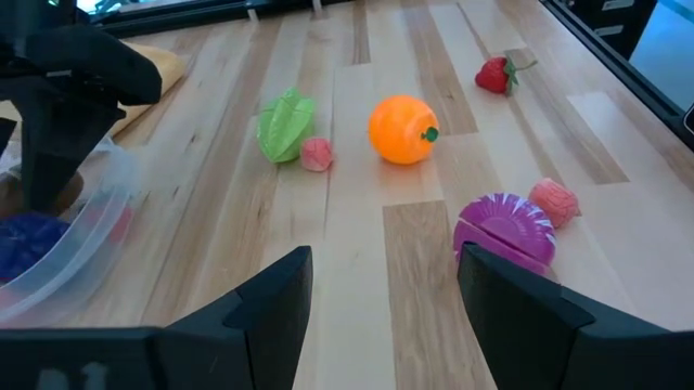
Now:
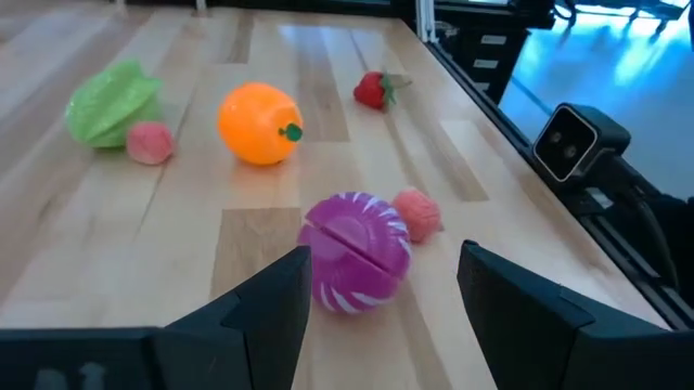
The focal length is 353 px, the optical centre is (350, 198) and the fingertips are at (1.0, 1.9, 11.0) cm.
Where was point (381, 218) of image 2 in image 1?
[529, 217]
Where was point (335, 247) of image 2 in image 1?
[493, 243]
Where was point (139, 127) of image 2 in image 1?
[309, 143]
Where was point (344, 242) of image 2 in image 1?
[499, 239]
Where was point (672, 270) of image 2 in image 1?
out of view
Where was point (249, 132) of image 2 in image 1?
[398, 142]
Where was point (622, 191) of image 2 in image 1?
out of view
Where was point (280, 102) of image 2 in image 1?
[419, 111]
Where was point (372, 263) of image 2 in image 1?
[525, 256]
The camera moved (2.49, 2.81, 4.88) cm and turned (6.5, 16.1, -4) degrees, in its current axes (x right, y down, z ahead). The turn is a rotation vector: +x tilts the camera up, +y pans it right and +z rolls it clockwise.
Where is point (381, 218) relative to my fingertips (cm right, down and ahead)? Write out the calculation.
Match in image 1: (529, 217)
Lens distortion: small
With the camera's turn undone = (529, 217) rotated by (-6.5, -16.1, 4) degrees = (416, 262)
Disparity in y = 262 - 218 = 44 px
Pixels from centre = 262 - 198 = 64 px
Depth = (focal length * move down - pixels from centre * move ahead) / disparity = (353 * 2.81 - 64 * 4.88) / 44 = (991.93 - 312.32) / 44 = 679.61 / 44 = 15.4 cm
Right of the camera = (x - centre x) * depth / focal length = (381 - 350) * 15.4 / 353 = 1.4 cm
Down from the camera = (y - centre y) * depth / focal length = (218 - 198) * 15.4 / 353 = 0.9 cm
From the fingertips = (right, down, depth) - fingertips = (1.4, 0.9, 15.4) - (1.0, 1.9, 11.0) = (0.4, -1.0, 4.4) cm
Between the fingers? no
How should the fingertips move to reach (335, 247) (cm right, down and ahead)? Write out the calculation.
Match in image 1: (493, 243)
Lens distortion: small
With the camera's turn undone = (493, 243) rotated by (-6.5, -16.1, 4) degrees = (384, 286)
Disparity in x = 384 - 335 = 49 px
Pixels from centre = 384 - 350 = 34 px
Depth = (focal length * move right - pixels from centre * move ahead) / disparity = (353 * 2.49 - 34 * 4.88) / 49 = (878.97 - 165.92) / 49 = 713.05 / 49 = 14.6 cm
Right of the camera = (x - centre x) * depth / focal length = (335 - 350) * 14.6 / 353 = -0.6 cm
Down from the camera = (y - centre y) * depth / focal length = (247 - 198) * 14.6 / 353 = 2.0 cm
From the fingertips = (right, down, depth) - fingertips = (-0.6, 2.0, 14.6) - (1.0, 1.9, 11.0) = (-1.6, 0.1, 3.6) cm
Between the fingers? no
